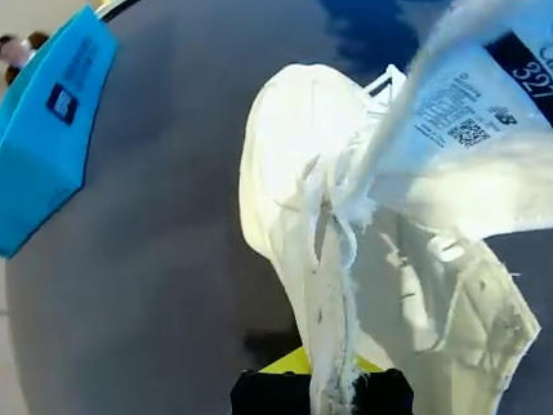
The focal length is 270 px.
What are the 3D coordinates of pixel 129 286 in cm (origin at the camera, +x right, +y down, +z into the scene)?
(-14.1, 6.8, 22.3)

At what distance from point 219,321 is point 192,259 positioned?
0.06m

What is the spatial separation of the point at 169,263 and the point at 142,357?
0.09 m

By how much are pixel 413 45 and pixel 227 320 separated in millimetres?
333

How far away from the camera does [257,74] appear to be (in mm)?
270

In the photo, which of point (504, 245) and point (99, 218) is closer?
point (504, 245)

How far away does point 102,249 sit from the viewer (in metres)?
0.25

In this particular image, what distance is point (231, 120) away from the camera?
25.4cm

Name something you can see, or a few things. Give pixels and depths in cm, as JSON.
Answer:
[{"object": "dark table", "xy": [145, 311], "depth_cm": 21.1}]

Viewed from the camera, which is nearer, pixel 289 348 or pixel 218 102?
pixel 289 348

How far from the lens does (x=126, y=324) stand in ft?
0.69

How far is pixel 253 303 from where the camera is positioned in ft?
0.62

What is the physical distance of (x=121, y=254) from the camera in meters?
0.24

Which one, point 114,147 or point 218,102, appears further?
point 114,147

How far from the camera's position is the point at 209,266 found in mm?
208

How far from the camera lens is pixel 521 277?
142 mm

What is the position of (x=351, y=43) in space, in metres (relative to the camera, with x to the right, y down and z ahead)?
(0.074, -0.189, 0.260)

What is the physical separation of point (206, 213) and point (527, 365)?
296 mm
